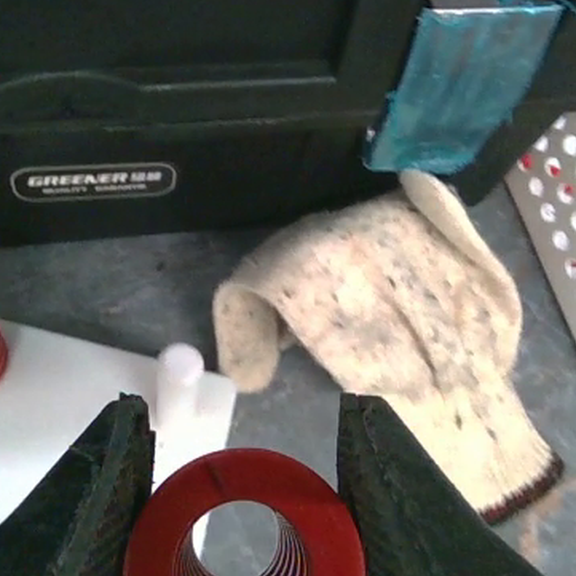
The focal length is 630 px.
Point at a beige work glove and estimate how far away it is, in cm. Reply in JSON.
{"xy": [404, 315], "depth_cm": 23.2}
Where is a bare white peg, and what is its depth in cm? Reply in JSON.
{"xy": [179, 378], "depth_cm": 18.2}
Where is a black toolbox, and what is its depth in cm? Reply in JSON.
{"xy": [53, 27], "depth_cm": 16.9}
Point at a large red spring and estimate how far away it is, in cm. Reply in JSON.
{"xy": [244, 554], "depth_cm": 22.2}
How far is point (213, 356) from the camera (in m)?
0.260
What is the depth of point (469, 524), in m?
0.062
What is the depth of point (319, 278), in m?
0.222
